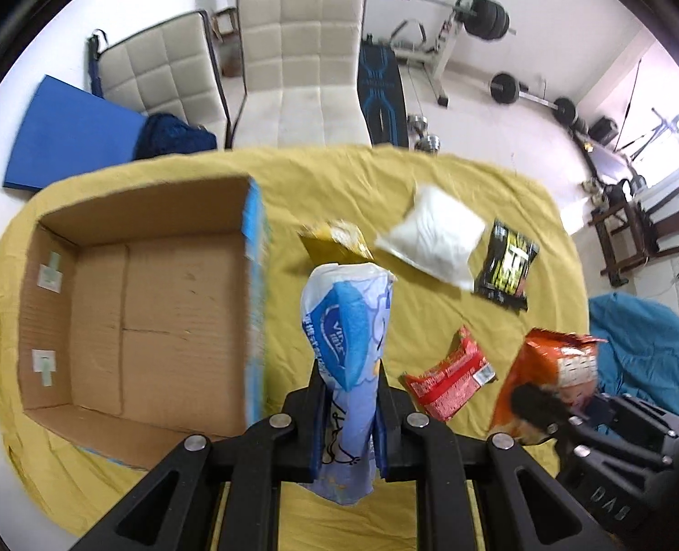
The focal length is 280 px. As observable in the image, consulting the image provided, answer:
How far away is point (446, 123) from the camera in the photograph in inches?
56.69

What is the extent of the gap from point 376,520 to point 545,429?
26.7cm

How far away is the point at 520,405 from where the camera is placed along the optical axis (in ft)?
0.40

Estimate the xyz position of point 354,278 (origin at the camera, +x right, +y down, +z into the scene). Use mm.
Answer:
(5, 1, 88)

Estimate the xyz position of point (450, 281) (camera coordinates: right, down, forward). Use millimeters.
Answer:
(130, 6, 310)

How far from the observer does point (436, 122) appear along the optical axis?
56.26 inches

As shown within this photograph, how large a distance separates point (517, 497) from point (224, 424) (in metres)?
0.30

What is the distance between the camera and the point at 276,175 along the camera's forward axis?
335mm

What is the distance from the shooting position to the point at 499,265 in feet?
1.10

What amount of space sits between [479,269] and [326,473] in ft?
1.08

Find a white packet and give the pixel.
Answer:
(434, 241)

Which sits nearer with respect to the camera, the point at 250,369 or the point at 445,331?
the point at 250,369

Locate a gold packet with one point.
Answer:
(339,246)

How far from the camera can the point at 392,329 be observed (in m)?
0.31

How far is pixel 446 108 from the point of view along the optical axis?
149.1 centimetres

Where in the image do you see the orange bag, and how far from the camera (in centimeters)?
(548,371), 10.9 centimeters

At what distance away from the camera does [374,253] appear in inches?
13.20

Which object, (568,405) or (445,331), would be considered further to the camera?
(445,331)

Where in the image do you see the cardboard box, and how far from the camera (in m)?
(129, 312), 0.279 m

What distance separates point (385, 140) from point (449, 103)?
2.618ft

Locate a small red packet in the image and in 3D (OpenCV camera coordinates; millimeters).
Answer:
(452,380), at (126, 115, 277)

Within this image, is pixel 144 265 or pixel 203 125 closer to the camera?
pixel 144 265

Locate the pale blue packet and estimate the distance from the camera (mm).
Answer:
[348, 321], 83 mm
